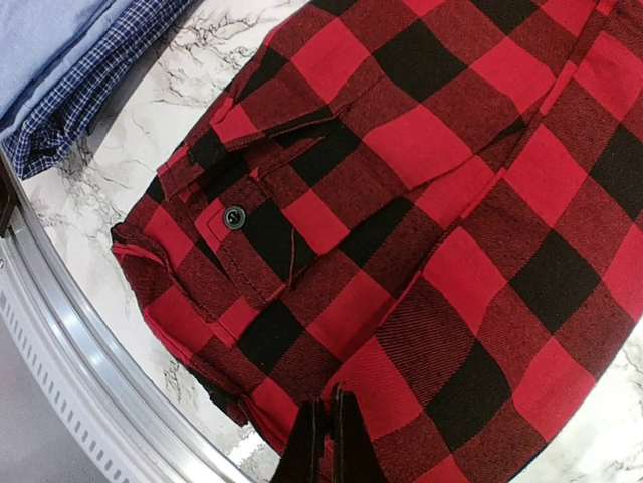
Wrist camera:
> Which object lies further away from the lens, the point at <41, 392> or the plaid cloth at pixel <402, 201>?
point at <41, 392>
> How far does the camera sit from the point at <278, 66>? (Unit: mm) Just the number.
174
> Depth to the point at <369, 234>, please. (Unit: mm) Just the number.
168
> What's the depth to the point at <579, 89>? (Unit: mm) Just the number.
139
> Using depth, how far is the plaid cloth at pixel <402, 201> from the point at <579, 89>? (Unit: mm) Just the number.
124
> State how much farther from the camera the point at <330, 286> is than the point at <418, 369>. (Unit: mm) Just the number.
25
